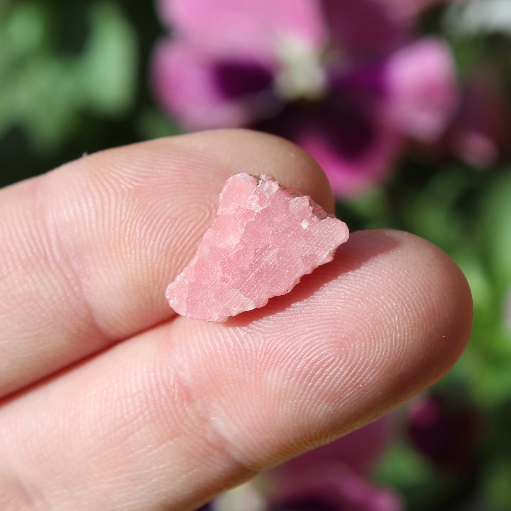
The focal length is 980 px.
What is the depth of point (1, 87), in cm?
17.2
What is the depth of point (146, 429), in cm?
13.1
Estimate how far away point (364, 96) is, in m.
0.17
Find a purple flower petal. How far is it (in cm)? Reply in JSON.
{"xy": [208, 87], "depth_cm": 16.6}
